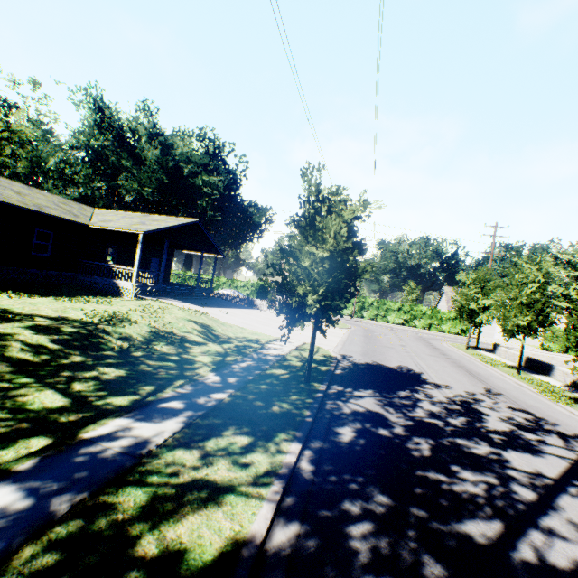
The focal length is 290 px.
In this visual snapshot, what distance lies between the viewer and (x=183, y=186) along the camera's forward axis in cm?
6594

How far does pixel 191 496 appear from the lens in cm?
372

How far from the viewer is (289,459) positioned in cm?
486

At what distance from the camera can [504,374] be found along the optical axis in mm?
15969

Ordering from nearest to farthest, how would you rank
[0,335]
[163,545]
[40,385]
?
[163,545] < [40,385] < [0,335]

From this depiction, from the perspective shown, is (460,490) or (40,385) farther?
(40,385)

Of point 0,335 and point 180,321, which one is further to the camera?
point 180,321

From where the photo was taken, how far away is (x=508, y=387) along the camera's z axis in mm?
13281

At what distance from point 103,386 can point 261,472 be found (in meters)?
4.54

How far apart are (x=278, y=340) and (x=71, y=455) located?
38.4 ft

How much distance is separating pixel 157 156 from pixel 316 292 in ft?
215

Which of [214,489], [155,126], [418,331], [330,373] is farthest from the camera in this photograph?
[155,126]

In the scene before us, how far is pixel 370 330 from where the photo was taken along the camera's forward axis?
2873cm

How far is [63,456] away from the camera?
4082mm

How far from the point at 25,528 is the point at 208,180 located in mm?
68839

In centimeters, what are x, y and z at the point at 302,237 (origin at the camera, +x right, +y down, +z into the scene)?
(43, -156, 886)

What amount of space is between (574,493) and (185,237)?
78.7 ft

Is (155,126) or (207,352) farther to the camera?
(155,126)

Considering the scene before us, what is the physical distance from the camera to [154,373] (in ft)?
26.5

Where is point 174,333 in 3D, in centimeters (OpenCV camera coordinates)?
(-474, 186, 1199)

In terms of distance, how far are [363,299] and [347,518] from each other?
41.8 meters

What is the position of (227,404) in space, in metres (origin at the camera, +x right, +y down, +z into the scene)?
(-1.41, 2.63, 6.61)

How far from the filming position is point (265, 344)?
13836 mm
